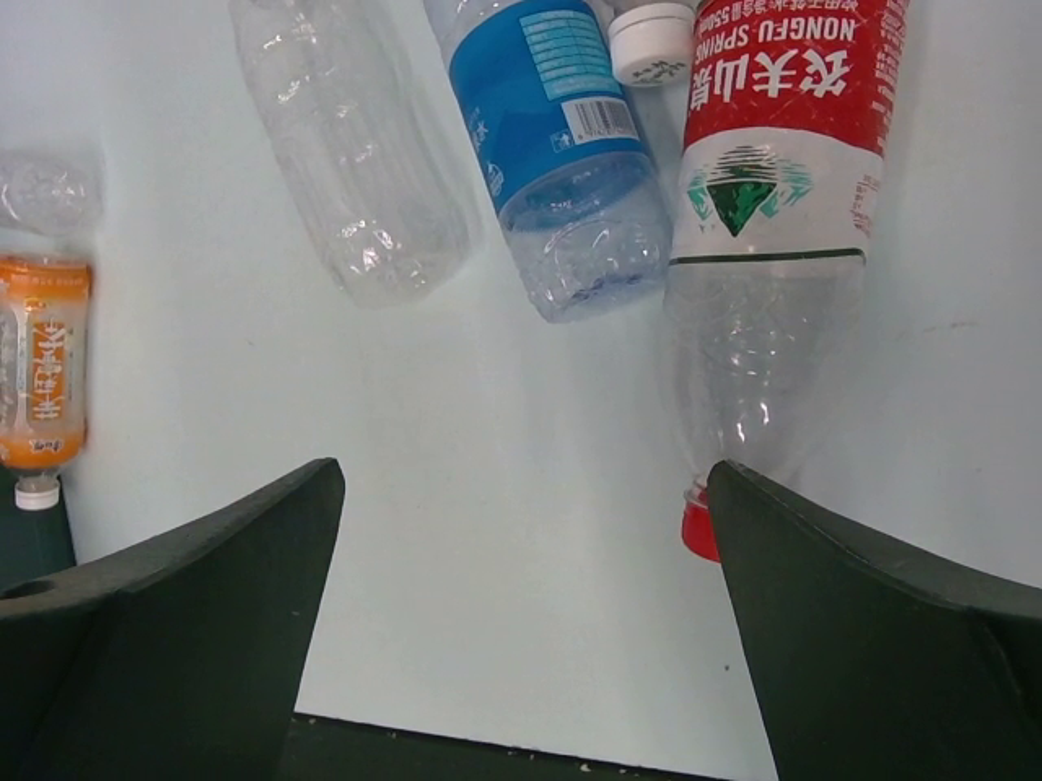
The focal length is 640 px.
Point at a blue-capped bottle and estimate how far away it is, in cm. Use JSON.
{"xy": [547, 114], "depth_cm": 22.1}
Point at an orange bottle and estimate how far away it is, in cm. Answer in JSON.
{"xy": [44, 288], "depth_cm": 48.6}
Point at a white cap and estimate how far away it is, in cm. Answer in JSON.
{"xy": [38, 495], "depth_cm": 54.1}
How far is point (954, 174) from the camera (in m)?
0.21
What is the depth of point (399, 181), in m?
0.30
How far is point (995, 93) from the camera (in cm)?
20.1
